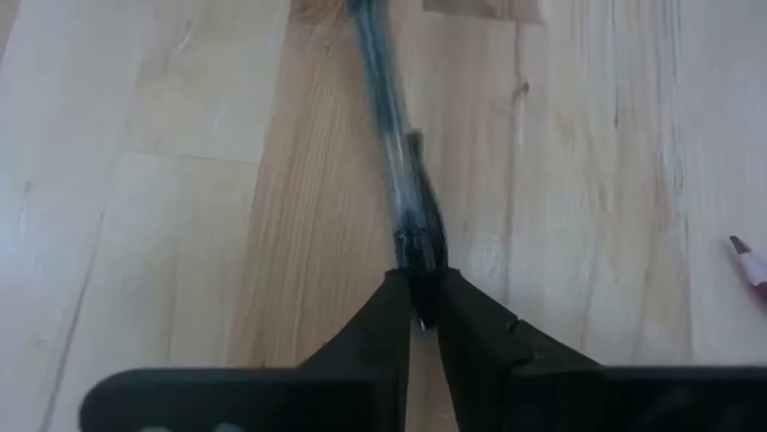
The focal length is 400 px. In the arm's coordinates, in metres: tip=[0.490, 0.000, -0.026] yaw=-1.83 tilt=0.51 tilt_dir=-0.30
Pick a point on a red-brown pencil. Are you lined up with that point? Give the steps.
Red-brown pencil: pixel (749, 257)
Spot straight below the gripper: (416, 282)
Gap right in the image ≈ 0.100 m
Gap up in the image ≈ 0.007 m
Image right, in the arm's axes = (cos(yaw), sin(yaw)) = (cos(-1.83), sin(-1.83)) = (-0.256, -0.967)
Image up, in the arm's axes = (-sin(yaw), cos(yaw)) = (0.967, -0.256)
Move = gap right · image right + gap up · image up = 0.100 · (-0.256, -0.967) + 0.007 · (0.967, -0.256) = (-0.019, -0.098) m
New position = tip + move = (0.490, 0.000) + (-0.019, -0.098) = (0.471, -0.098) m
Distance to move = √((-0.019)² + (-0.098)²) = 0.100 m
Lined up (within 0.02 m)? 0.100 ≥ 0.02, so no
